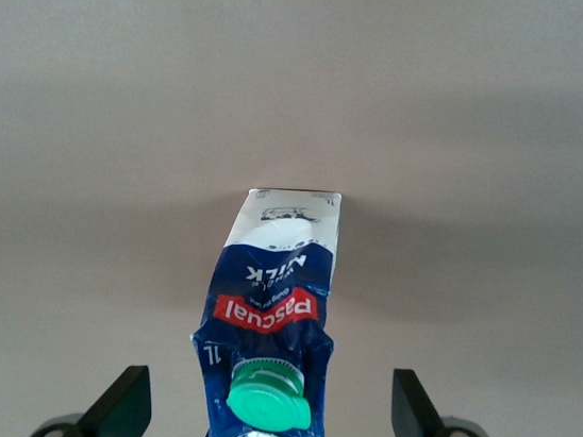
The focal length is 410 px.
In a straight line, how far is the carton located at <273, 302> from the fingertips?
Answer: Approximately 0.040 meters.
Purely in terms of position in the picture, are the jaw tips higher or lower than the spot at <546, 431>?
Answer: Higher.
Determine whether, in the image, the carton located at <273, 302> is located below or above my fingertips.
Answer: Above.
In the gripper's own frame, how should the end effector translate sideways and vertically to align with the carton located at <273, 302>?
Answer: Left by 0.002 meters and up by 0.021 meters.
